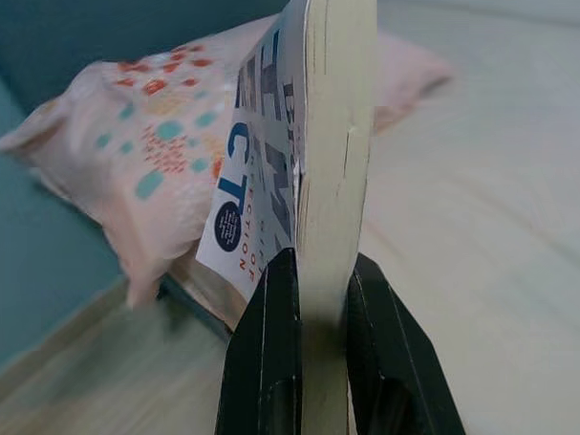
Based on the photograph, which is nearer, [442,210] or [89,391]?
[442,210]

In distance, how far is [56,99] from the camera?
0.599 meters

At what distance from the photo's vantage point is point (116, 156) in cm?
50.0

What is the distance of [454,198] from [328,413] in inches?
19.38

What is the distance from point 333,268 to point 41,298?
0.980 meters

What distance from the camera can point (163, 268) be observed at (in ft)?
1.649

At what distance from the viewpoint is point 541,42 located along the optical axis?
2.642ft

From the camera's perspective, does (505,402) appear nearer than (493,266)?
Yes

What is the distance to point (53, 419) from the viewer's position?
2.800 feet

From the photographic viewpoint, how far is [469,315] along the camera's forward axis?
0.417 meters

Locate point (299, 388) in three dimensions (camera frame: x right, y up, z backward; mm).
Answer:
(2, -29, -67)

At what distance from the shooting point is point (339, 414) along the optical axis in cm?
9.4

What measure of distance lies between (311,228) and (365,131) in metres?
0.023

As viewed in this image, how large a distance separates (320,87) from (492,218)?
1.613 feet

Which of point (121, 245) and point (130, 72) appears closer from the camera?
point (121, 245)

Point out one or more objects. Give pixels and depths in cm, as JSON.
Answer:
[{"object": "book", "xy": [310, 156], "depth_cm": 7.9}]

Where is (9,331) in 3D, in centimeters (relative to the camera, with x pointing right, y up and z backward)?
(-61.2, -24.8, -84.6)

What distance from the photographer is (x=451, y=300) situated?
43.0 centimetres
